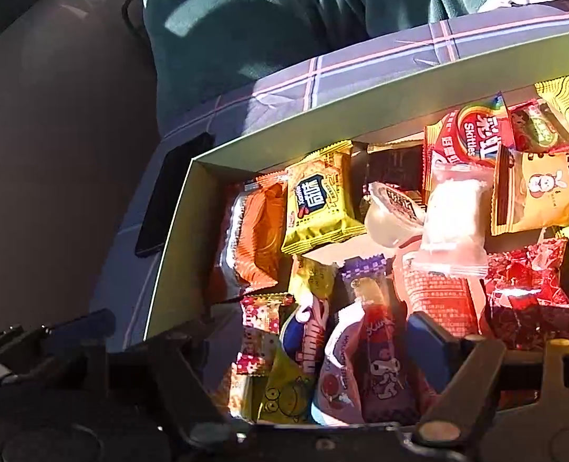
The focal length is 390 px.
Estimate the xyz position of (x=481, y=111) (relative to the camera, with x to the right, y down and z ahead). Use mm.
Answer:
(140, -86, 245)

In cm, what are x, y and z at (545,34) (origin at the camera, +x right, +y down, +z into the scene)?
(25.4, -19.6, 28.8)

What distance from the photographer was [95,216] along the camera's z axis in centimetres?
105.5

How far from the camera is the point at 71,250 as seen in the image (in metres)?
0.970

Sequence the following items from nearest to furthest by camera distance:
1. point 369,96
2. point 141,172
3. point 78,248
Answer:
point 369,96, point 78,248, point 141,172

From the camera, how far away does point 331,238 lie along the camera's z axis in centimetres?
28.4

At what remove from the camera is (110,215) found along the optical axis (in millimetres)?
1108

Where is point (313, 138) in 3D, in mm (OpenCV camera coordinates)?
(24, -78, 322)

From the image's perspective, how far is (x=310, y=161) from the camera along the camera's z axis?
1.049 ft

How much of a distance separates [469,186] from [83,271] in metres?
1.044

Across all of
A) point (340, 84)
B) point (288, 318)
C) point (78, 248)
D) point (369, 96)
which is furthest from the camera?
point (78, 248)

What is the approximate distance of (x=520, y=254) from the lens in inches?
7.41

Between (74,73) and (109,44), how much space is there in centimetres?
19.2

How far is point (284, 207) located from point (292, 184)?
21mm

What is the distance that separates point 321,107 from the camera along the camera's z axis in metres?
0.297

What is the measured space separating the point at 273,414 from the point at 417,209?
6.24 inches

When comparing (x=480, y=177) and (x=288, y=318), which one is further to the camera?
(x=288, y=318)

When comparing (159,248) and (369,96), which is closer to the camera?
(369,96)

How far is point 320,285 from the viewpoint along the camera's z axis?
9.85 inches

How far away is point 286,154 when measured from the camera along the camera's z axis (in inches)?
13.34

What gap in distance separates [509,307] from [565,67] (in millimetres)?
204

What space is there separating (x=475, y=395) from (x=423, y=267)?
0.167 metres

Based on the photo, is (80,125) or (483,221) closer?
(483,221)
